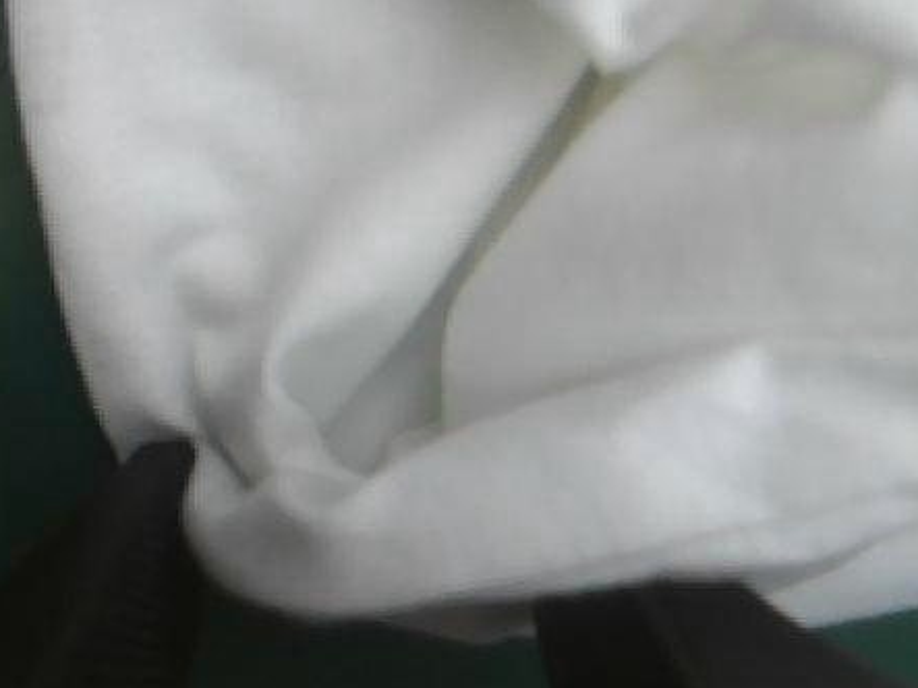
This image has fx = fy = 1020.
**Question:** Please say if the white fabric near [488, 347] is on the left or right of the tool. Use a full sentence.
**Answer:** The white fabric near [488, 347] is positioned to the gripper's right.

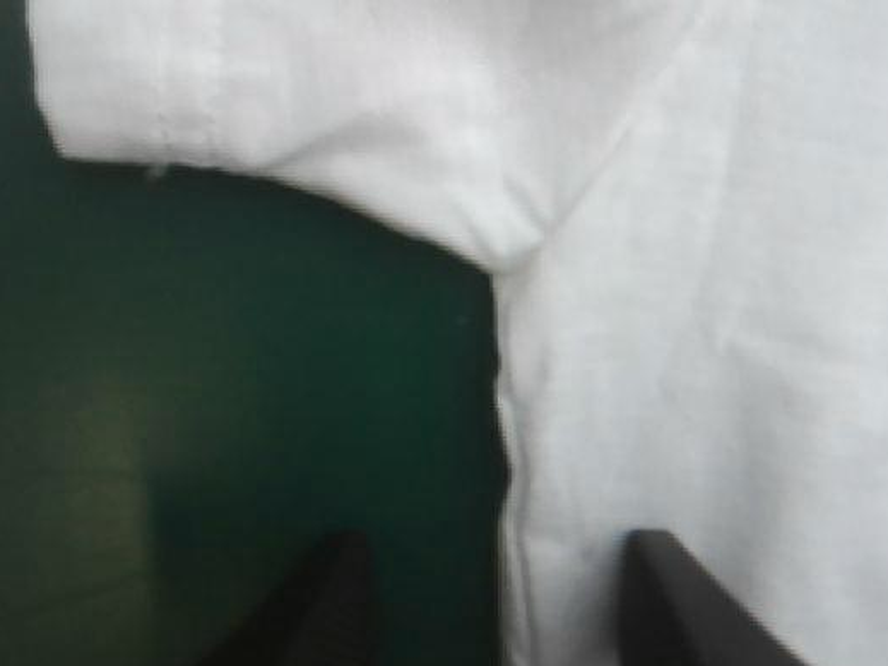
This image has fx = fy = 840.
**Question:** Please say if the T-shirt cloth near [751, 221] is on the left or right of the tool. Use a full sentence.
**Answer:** The T-shirt cloth near [751, 221] is positioned to the gripper's right.

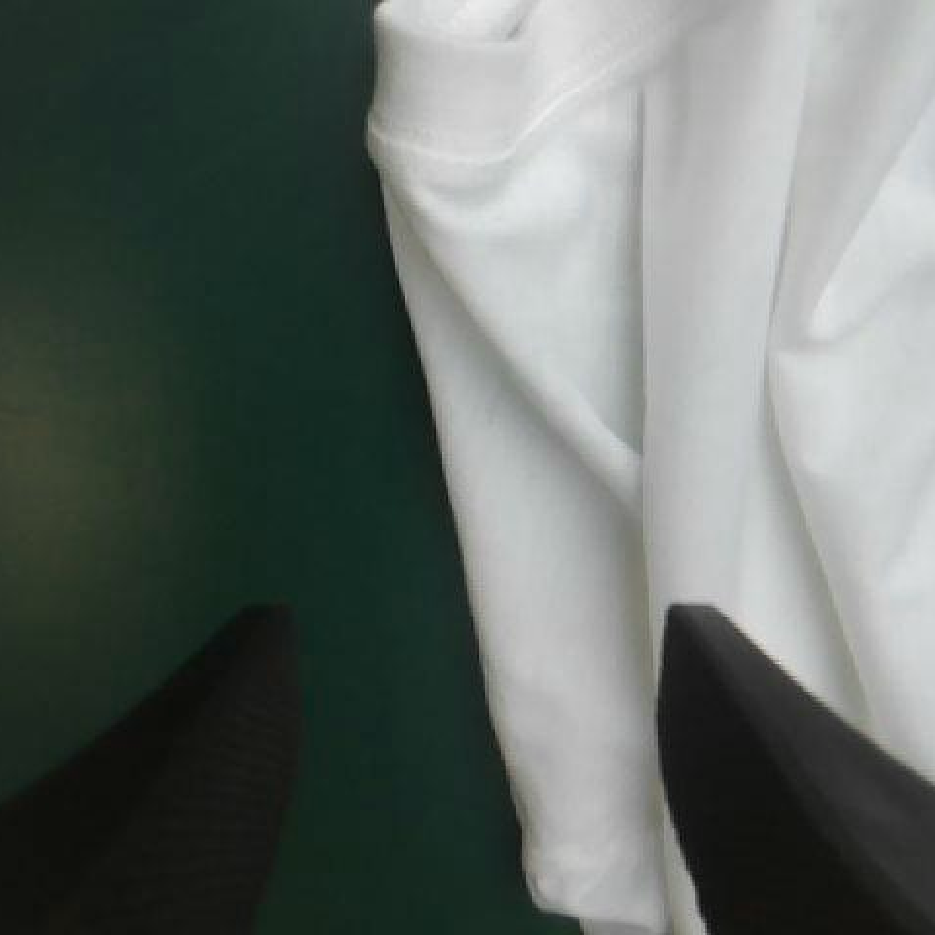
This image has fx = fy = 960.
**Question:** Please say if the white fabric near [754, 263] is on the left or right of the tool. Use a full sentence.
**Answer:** The white fabric near [754, 263] is positioned to the gripper's right.

